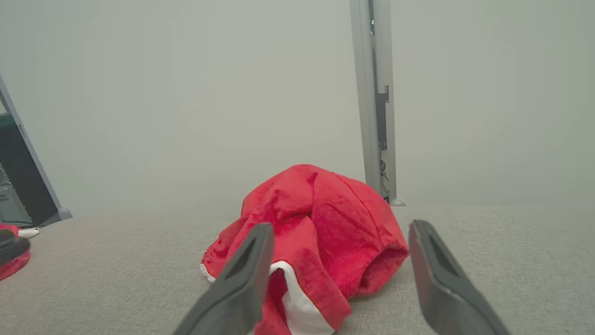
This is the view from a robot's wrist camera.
> Along the viewing direction, how far away is the point at 9,300? Report lengths in inches. Write numbers in words.
Fifteen inches.
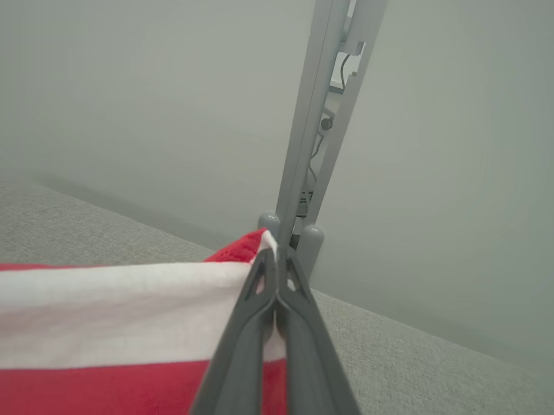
> Along the viewing direction, how far away is the point at 52,109? Report lengths in inches. Write numbers in words.
Twenty-three inches.
